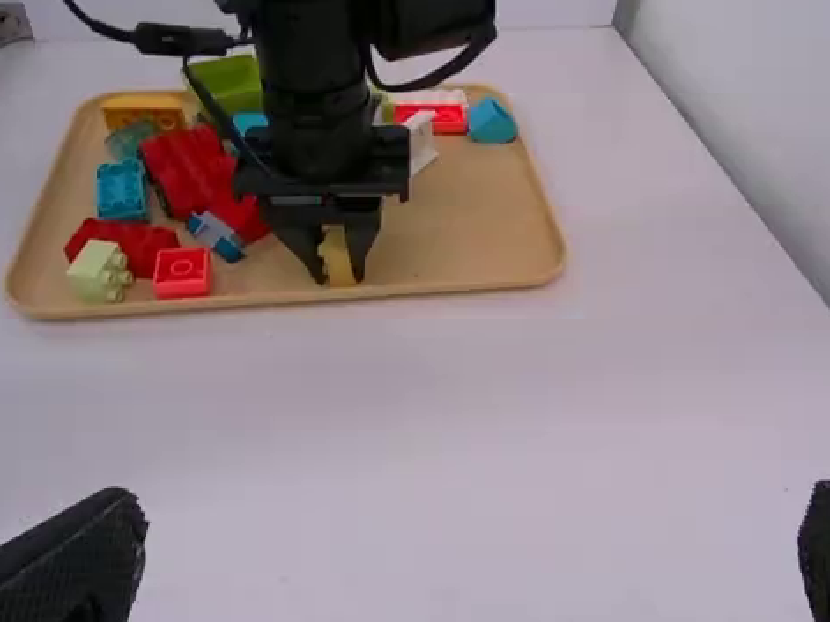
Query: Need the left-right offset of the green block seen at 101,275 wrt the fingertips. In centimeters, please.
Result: 23.4 centimeters left
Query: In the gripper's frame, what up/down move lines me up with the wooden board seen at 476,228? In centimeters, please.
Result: 13.0 centimeters down
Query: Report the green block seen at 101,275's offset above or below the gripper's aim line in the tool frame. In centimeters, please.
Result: 11.8 centimeters down
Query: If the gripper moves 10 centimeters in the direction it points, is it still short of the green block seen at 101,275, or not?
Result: yes
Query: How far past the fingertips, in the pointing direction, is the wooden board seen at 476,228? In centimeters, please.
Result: 42.3 centimeters
